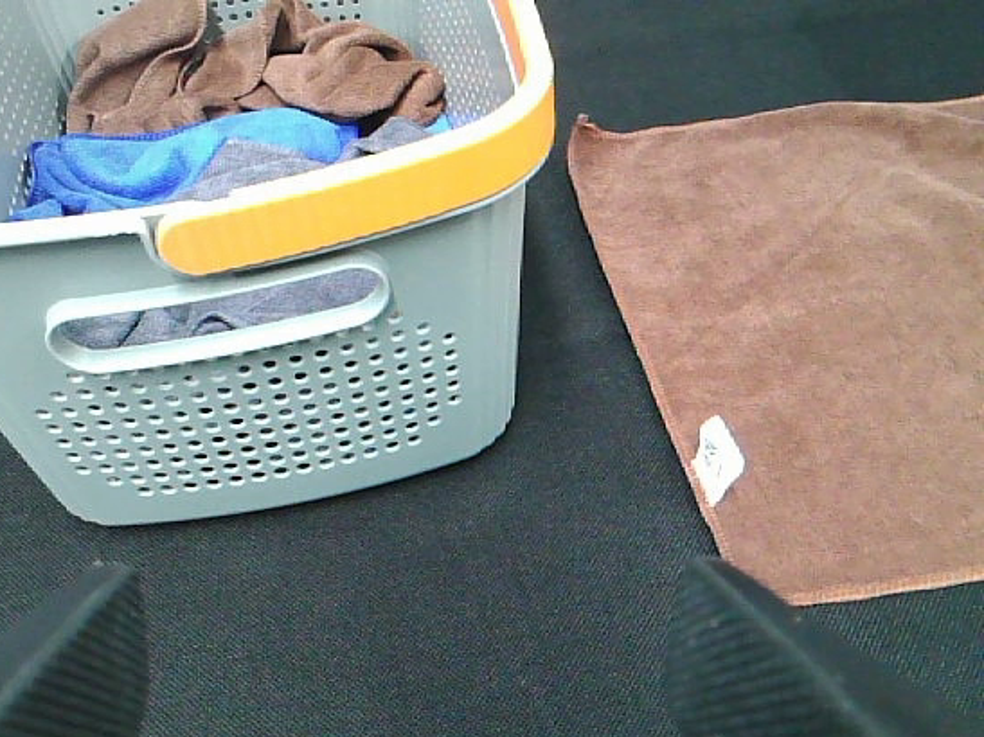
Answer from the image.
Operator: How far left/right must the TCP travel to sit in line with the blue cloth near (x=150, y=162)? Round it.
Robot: 5 inches left
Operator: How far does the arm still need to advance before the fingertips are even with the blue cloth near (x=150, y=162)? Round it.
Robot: 16 inches
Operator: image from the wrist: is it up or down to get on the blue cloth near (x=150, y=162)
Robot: up
